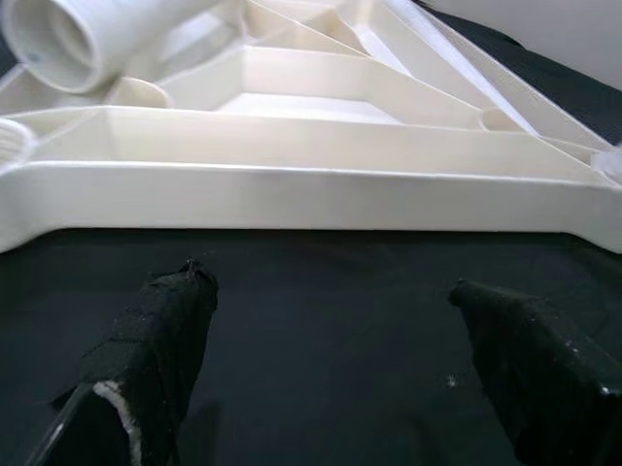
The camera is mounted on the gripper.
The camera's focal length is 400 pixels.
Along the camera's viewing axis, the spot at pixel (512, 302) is 8.0 cm out.
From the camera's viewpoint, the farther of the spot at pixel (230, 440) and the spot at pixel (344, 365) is the spot at pixel (344, 365).
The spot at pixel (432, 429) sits 11.5 cm from the camera.
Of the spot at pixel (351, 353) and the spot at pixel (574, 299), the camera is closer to the spot at pixel (351, 353).
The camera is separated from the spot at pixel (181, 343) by 7.6 cm.
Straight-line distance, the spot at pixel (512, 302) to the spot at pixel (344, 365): 6.7 cm.
